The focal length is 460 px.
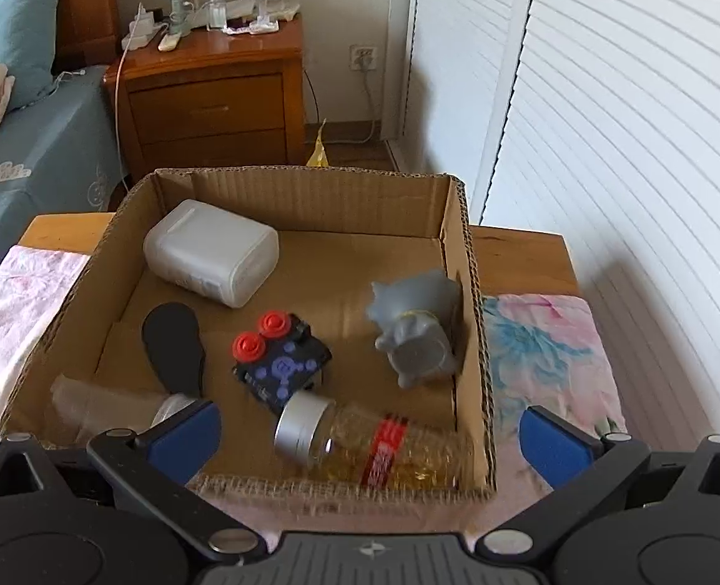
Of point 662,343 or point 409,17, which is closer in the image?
point 662,343

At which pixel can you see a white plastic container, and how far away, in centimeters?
(213, 251), 31.2 centimeters

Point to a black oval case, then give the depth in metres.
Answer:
(172, 348), 0.276 metres

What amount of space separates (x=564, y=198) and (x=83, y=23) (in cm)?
121.0

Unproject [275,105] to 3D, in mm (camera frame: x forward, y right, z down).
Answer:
(1038, -205, -447)

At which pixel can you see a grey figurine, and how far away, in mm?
(419, 329), 247 mm

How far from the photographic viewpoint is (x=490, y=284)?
0.370 metres

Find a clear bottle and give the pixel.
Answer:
(107,401)

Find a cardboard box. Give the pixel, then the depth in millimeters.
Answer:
(325, 189), 361 millimeters

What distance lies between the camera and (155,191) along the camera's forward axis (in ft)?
1.173

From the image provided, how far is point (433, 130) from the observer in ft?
3.790

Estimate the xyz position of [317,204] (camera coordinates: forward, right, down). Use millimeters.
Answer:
(371, -35, -71)

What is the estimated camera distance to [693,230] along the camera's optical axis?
0.329 meters

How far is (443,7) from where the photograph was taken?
0.955 m

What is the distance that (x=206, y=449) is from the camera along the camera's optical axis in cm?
11.7

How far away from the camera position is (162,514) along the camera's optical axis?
61 mm

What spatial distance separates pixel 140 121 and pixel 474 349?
1.059m

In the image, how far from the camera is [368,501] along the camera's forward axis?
0.178 meters

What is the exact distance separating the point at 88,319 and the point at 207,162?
94.5cm

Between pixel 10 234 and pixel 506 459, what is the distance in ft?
2.511

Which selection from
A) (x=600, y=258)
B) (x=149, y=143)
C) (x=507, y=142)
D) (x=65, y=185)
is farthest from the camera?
(x=149, y=143)

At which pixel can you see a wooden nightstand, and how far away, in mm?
[213,89], 974 mm
